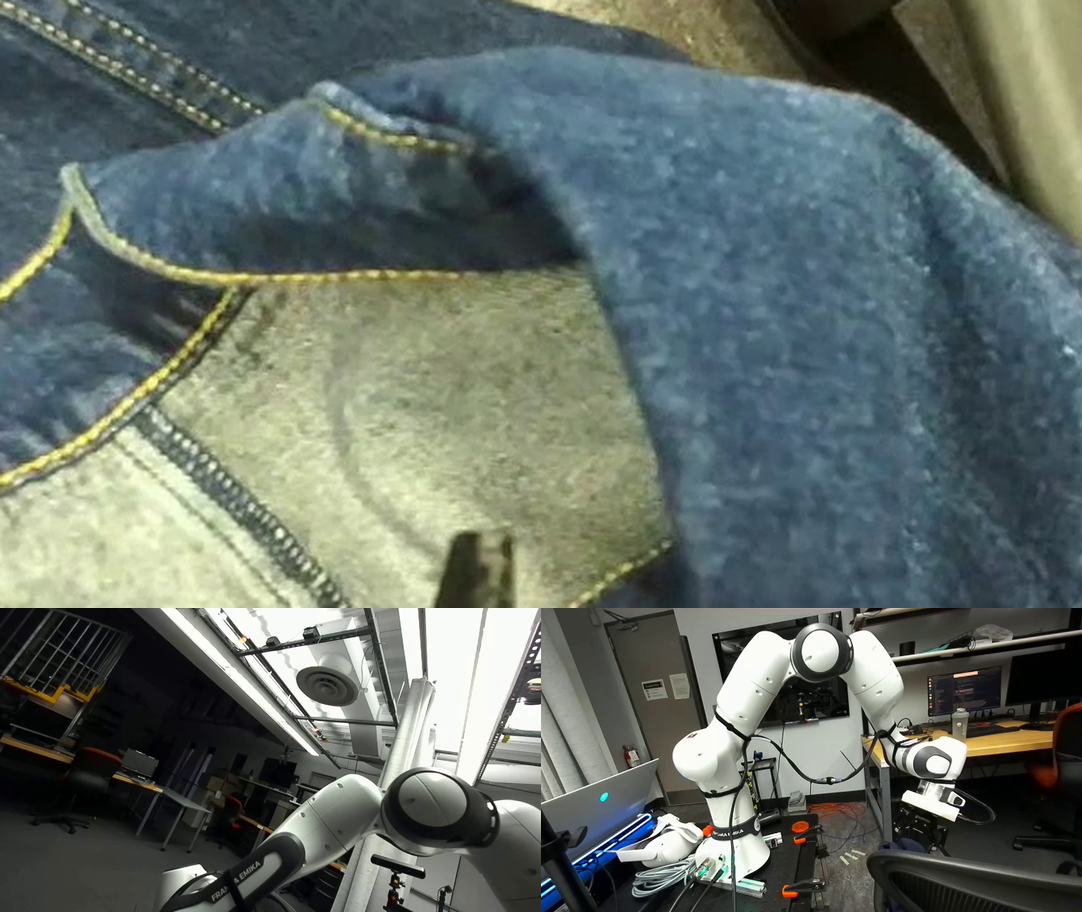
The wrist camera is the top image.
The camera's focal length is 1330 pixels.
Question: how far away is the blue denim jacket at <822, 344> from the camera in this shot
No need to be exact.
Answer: 0.16 metres

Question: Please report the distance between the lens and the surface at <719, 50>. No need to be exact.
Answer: 0.90 metres

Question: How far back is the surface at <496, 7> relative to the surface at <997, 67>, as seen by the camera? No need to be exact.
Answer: 0.09 metres

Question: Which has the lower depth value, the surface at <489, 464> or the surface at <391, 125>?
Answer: the surface at <391, 125>

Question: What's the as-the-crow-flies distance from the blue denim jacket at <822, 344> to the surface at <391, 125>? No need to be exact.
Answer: 0.06 metres

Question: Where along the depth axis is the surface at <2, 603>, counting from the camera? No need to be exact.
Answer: 0.23 metres

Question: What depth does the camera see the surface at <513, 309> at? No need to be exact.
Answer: 0.25 metres

